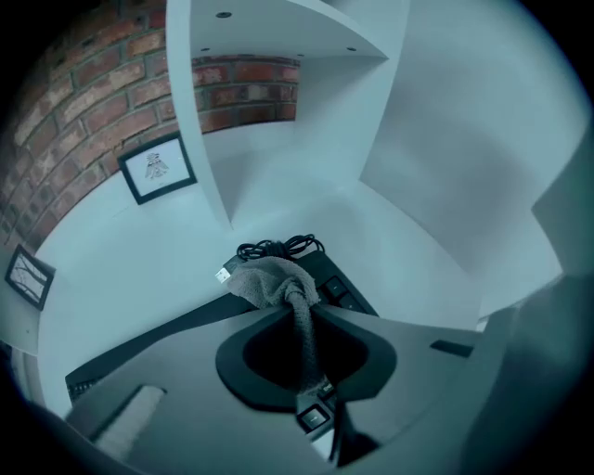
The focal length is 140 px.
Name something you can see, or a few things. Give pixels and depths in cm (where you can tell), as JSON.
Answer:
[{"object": "coiled black cable", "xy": [277, 248]}, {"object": "keyboard", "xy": [333, 288], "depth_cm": 12.8}, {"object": "grey cloth", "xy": [274, 277], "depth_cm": 11.4}]

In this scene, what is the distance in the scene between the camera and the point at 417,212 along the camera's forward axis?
228 millimetres

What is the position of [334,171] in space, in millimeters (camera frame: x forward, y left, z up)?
(310, -82, 154)

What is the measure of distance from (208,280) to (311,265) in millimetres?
116

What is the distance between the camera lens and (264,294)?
4.37 inches

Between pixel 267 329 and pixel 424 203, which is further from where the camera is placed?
pixel 424 203

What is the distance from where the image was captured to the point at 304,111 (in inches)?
11.37

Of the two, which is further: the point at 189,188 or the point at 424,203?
the point at 189,188

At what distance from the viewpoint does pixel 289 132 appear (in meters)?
0.339

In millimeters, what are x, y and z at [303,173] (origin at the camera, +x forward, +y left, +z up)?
(281, -9, 131)

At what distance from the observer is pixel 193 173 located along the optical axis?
23.7 cm

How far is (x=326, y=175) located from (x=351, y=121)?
0.125m

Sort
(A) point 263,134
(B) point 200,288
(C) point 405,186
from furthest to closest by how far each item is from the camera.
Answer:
(A) point 263,134
(C) point 405,186
(B) point 200,288

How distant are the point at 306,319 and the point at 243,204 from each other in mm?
181

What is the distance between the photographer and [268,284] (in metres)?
0.113

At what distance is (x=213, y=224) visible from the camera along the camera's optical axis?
18.9 cm

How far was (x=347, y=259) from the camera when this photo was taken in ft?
0.565

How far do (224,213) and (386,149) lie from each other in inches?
11.92
